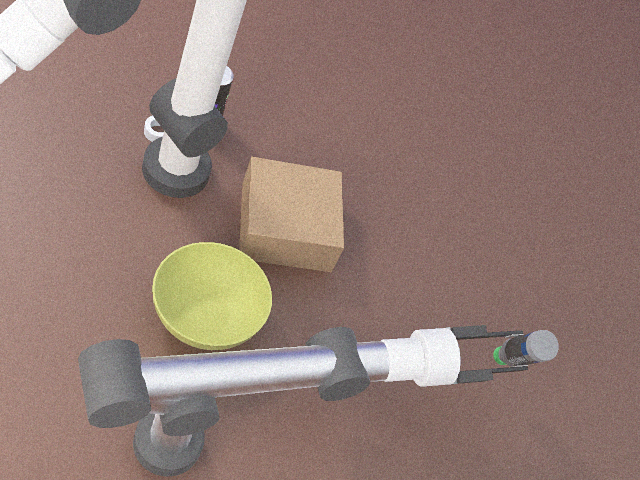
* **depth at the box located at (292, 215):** 154 centimetres
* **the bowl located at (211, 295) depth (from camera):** 150 centimetres
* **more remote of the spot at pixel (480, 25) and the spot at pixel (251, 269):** The spot at pixel (480, 25)
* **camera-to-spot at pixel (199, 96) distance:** 143 centimetres
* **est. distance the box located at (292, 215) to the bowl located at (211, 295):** 19 centimetres
